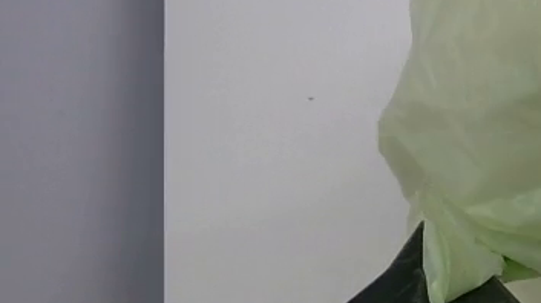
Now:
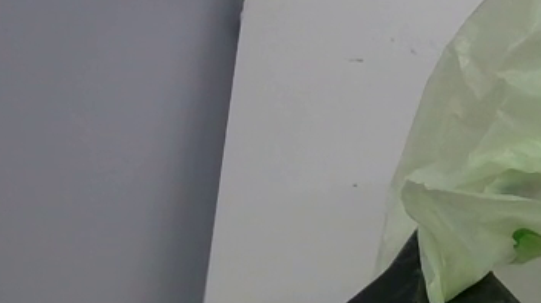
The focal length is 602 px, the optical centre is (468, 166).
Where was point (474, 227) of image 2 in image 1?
moved
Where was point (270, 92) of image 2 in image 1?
[207, 3]
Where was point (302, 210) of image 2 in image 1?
[257, 132]
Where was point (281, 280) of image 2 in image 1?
[242, 211]
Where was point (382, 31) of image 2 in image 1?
out of view
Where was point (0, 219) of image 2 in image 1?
out of view
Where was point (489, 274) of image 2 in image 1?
on the gripper
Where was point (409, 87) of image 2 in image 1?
out of view
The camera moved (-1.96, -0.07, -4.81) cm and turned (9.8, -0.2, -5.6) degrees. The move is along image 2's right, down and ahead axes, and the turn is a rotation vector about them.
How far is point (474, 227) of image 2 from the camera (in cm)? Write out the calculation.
In image 1: it moved, so can't triangulate
Depth by eye ≈ 11.0 cm
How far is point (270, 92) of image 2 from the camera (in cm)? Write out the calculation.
In image 1: (207, 3)
Lens distortion: small
Without the rotation = (207, 3) rotated by (-9.8, 0.2, 5.6) degrees = (230, 86)
Shift in x = 230 − 270 = -40 px
Pixels from centre = 230 − 468 = -238 px
Depth = (focal length × move right − pixels from centre × move ahead) / shift = (602 × (-1.96) − (-238) × (-4.81)) / (-40) = (-1179.92 − 1144.78) / (-40) = -2324.7 / (-40) = 58.1 cm
